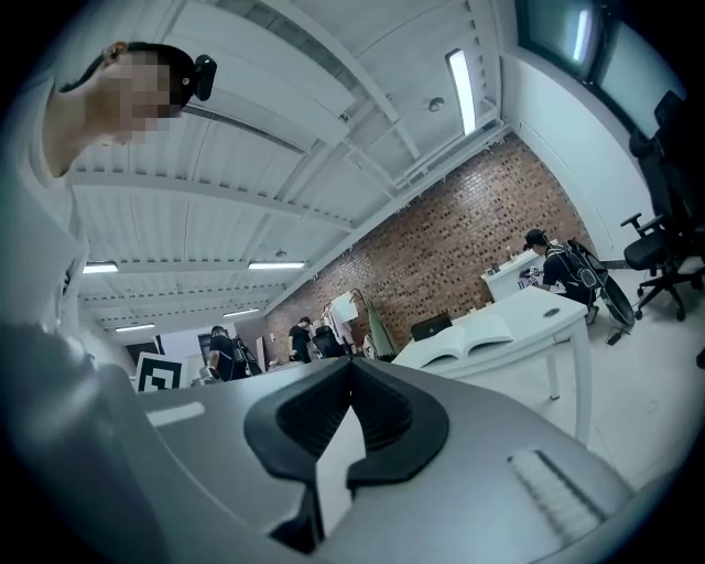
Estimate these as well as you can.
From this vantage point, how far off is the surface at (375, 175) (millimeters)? Approx. 2325 mm.
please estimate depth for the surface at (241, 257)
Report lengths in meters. Approx. 2.863 m.
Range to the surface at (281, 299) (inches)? Approx. 199.7 in.
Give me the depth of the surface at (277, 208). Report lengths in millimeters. Approx. 2013 mm.
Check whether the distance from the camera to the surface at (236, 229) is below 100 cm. No.
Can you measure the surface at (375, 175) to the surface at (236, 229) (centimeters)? Approx. 229.0 cm.
